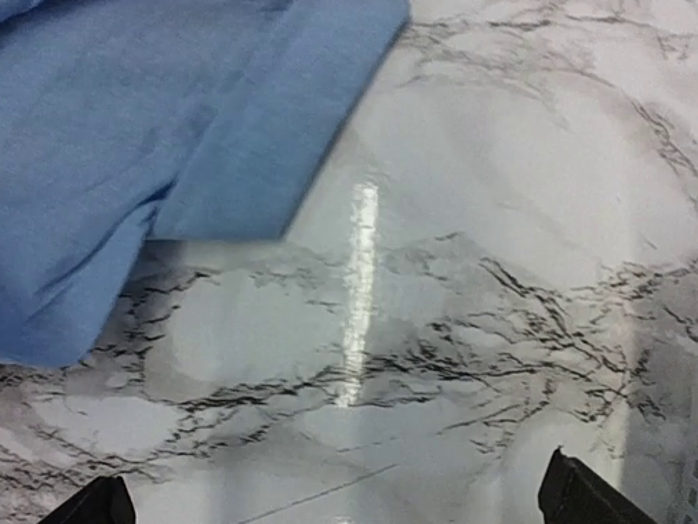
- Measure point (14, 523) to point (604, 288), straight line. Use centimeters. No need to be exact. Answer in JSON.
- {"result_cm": 28}
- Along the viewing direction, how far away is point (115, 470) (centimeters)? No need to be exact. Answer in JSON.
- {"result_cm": 17}
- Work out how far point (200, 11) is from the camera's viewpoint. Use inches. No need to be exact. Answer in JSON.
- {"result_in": 6}
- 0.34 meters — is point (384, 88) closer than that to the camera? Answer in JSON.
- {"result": true}
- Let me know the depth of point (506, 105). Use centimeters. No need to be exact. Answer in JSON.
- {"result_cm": 18}
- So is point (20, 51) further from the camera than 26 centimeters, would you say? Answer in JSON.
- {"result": false}
